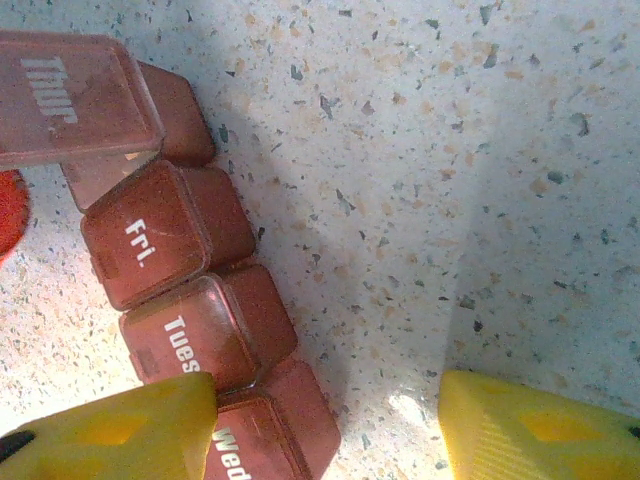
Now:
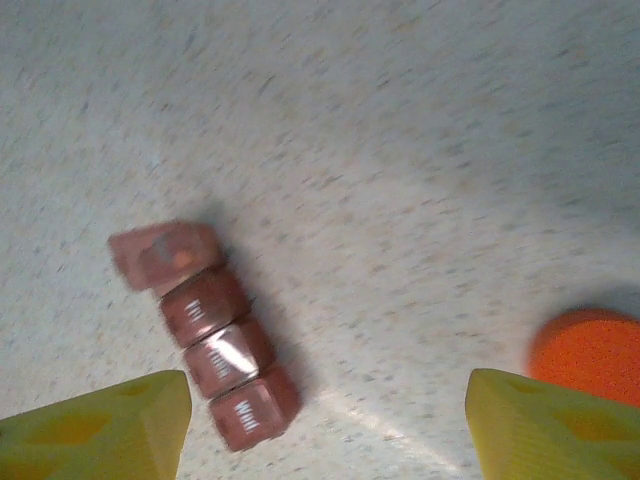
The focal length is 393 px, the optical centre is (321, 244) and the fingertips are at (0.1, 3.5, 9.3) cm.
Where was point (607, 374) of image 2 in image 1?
out of view
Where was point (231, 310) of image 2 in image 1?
[210, 244]
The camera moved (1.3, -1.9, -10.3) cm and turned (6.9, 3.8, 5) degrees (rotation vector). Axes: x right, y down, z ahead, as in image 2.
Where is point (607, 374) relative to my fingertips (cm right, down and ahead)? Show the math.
Match in image 1: out of view, so can't triangulate
Depth ≈ 14.0 cm
Right of the camera = (x - centre x) · depth / focal length = (607 - 321) · 14.0 / 393 = 10.2 cm
Down from the camera = (y - centre y) · depth / focal length = (374 - 244) · 14.0 / 393 = 4.6 cm
From the fingertips = (right, down, depth) - fingertips = (10.2, 4.6, 14.0) - (0.1, 3.5, 9.3) = (10.1, 1.1, 4.7) cm
Between the fingers? no
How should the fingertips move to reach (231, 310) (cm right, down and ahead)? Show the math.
Match in image 1: (210, 244)
Lens distortion: small
Without the rotation = (210, 244) rotated by (-6.9, -3.8, -5) degrees = (183, 303)
Parallax in x = 183 - 231 = -48 px
Pixels from centre = 183 - 321 = -138 px
Depth = (focal length · move right - pixels from centre · move ahead) / parallax = (393 · 1.3 - (-138) · (-10.3)) / (-48) = (510.9 - 1421.4) / (-48) = -910.5 / (-48) = 19.0 cm
Right of the camera = (x - centre x) · depth / focal length = (231 - 321) · 19.0 / 393 = -4.4 cm
Down from the camera = (y - centre y) · depth / focal length = (310 - 244) · 19.0 / 393 = 3.2 cm
From the fingertips = (right, down, depth) - fingertips = (-4.4, 3.2, 19.0) - (0.1, 3.5, 9.3) = (-4.5, -0.3, 9.7) cm
Between the fingers? no
